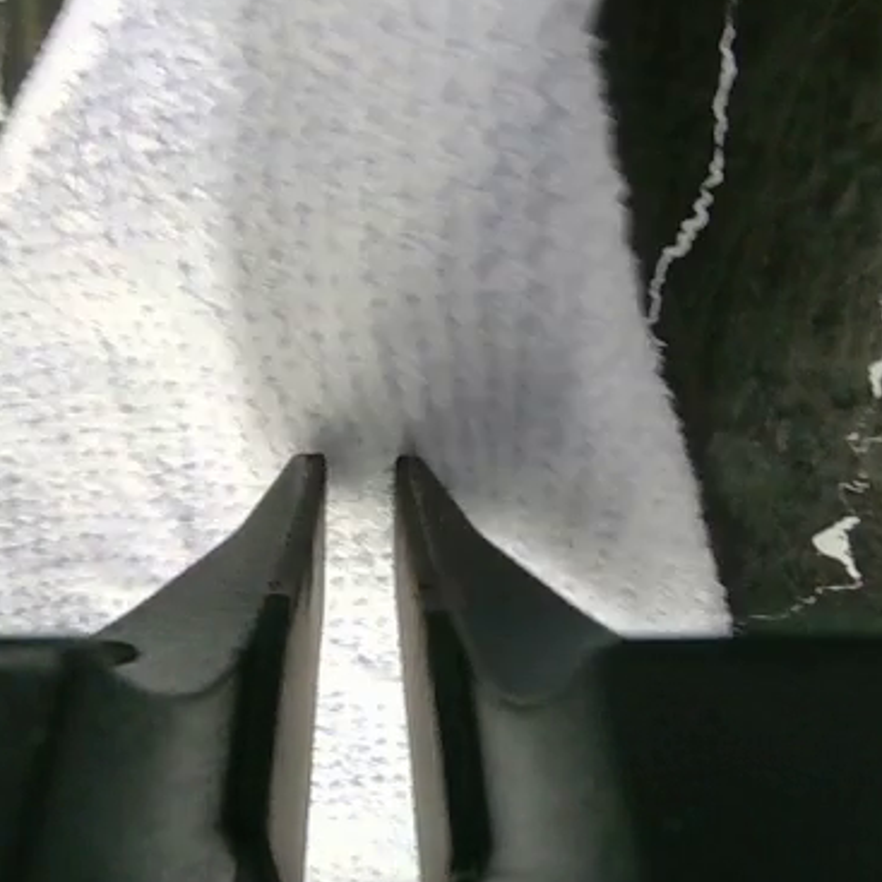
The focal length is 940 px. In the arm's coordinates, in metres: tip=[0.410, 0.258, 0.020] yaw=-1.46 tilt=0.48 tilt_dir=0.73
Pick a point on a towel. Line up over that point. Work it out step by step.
Towel: at (296, 203)
Where the gripper would land: (365, 462)
Gap right in the image ≈ -0.009 m
Gap up in the image ≈ 0.043 m
Image right, in the arm's axes = (cos(yaw), sin(yaw)) = (cos(-1.46), sin(-1.46)) = (0.111, -0.994)
Image up, in the arm's axes = (-sin(yaw), cos(yaw)) = (0.994, 0.111)
Move = gap right * image right + gap up * image up = -0.009 * (0.111, -0.994) + 0.043 * (0.994, 0.111) = (0.042, 0.014) m
New position = tip + move = (0.410, 0.258) + (0.042, 0.014) = (0.452, 0.272) m
Distance to move = sqrt(0.042^2 + 0.014^2) = 0.044 m
Already lined up (within 0.02 m)? 0.044 >= 0.02, so no
